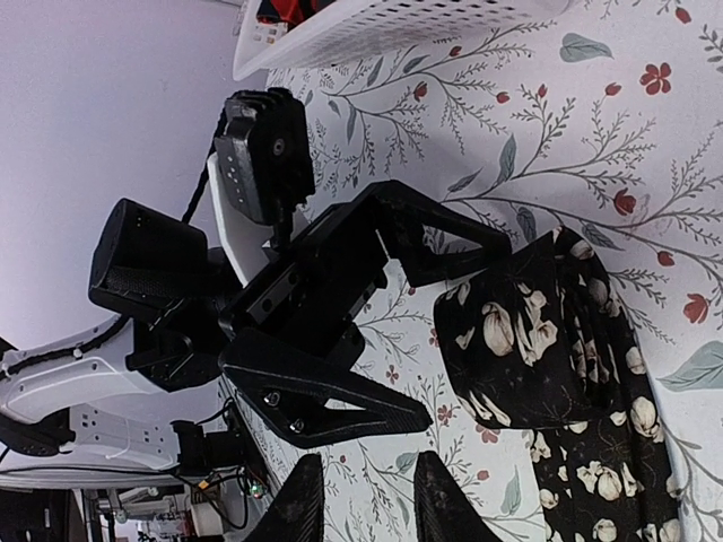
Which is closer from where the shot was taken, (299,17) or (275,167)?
(275,167)

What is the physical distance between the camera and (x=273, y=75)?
1.879 feet

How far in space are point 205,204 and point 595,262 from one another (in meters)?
0.665

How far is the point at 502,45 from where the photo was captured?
198 mm

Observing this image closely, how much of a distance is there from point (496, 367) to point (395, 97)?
230 millimetres

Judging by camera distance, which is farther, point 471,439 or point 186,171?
point 186,171

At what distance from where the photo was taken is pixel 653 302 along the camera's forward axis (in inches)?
5.06

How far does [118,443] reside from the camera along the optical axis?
0.400m

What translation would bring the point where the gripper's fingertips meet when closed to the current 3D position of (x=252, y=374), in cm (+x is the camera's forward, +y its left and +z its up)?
(4.5, 4.3, 1.2)

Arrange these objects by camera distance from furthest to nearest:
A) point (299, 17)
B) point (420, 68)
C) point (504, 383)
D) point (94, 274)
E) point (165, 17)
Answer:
point (165, 17) > point (299, 17) > point (420, 68) > point (94, 274) > point (504, 383)

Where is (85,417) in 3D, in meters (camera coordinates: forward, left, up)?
(0.363, 0.340, -0.182)

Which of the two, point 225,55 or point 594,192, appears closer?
point 594,192

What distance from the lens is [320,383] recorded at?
132 mm

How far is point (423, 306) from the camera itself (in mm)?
254

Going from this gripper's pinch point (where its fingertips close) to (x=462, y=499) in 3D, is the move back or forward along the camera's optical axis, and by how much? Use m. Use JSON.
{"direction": "back", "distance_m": 0.026}

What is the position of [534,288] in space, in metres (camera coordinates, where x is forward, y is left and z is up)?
(0.128, -0.061, -0.007)

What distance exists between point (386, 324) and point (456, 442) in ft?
0.337

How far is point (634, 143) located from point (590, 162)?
2.4cm

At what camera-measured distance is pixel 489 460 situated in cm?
19.4

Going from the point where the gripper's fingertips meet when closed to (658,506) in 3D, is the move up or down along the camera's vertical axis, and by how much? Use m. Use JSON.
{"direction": "down", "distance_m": 0.048}

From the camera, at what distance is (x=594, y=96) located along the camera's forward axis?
0.494 ft

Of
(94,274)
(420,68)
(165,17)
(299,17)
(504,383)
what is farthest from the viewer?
(165,17)

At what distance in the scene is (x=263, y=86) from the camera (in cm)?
66.1

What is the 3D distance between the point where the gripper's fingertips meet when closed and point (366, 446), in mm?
226

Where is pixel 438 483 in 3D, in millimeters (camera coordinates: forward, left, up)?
(73, -16, -47)

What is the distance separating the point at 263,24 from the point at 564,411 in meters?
0.415

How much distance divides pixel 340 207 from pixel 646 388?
17.9 cm
